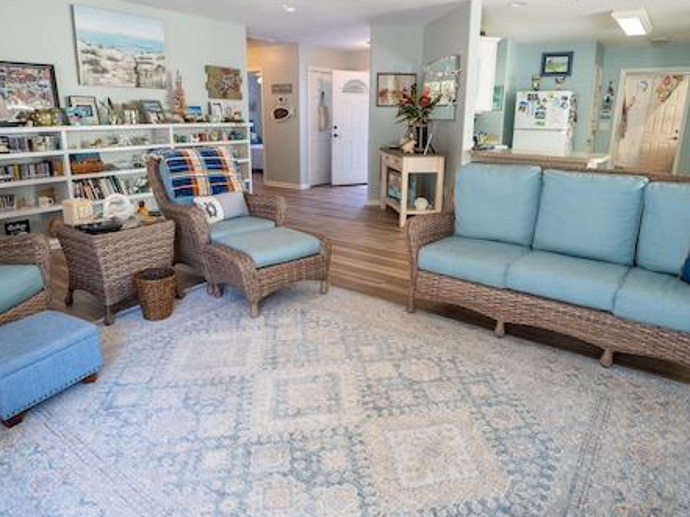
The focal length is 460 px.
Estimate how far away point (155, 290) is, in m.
2.859
